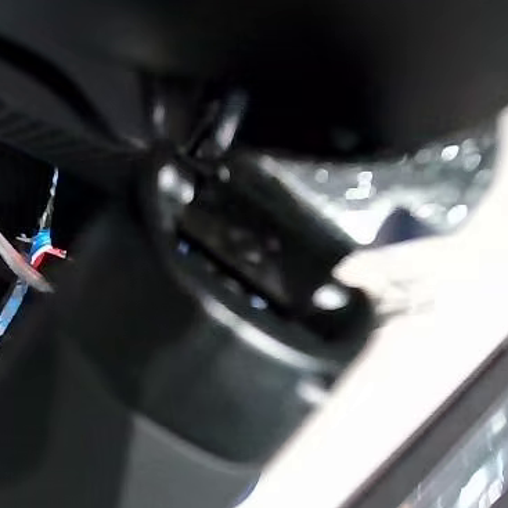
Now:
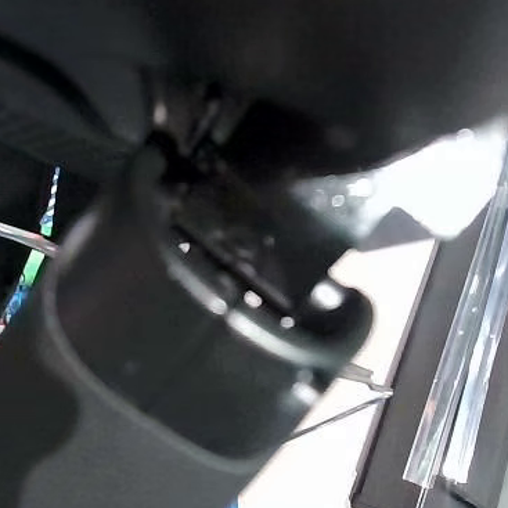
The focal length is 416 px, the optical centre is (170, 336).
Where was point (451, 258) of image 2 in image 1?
[494, 378]
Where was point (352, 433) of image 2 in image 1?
out of view
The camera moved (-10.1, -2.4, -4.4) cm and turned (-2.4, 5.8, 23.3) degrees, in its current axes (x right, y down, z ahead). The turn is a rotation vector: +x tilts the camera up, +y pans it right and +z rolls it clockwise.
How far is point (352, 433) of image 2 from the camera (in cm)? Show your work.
Same point in image 1: out of view, so can't triangulate
Estimated depth ≈ 93.6 cm
